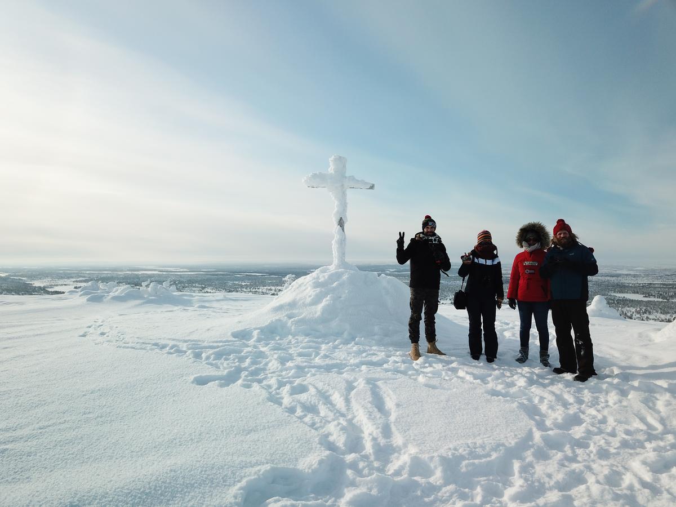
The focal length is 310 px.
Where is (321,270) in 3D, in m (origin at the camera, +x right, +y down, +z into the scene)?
(-0.47, 0.49, 9.28)

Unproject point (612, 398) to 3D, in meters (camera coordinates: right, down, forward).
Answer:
(3.49, 1.84, 4.00)

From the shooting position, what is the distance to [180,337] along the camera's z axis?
6613 millimetres

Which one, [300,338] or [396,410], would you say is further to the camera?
[300,338]

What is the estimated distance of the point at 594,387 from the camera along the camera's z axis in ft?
14.2

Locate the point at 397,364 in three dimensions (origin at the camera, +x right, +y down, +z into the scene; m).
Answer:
(1.01, 1.88, 5.31)

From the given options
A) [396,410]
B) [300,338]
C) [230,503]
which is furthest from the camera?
[300,338]

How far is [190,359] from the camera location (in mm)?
5273

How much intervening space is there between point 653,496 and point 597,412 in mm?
1441

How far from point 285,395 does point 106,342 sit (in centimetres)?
445

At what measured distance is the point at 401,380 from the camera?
459 centimetres

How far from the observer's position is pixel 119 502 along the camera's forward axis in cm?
217

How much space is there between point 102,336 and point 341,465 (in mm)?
6472

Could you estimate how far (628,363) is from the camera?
514 centimetres

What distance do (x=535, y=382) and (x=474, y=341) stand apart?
1.26m

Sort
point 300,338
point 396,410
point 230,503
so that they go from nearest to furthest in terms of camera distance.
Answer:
point 230,503, point 396,410, point 300,338

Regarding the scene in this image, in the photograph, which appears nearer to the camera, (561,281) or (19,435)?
(19,435)

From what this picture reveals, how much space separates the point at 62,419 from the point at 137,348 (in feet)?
9.05

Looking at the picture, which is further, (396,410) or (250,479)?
(396,410)

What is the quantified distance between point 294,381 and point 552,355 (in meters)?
4.93

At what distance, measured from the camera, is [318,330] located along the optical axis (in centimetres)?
715

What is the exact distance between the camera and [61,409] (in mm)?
3406

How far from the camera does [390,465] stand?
276cm
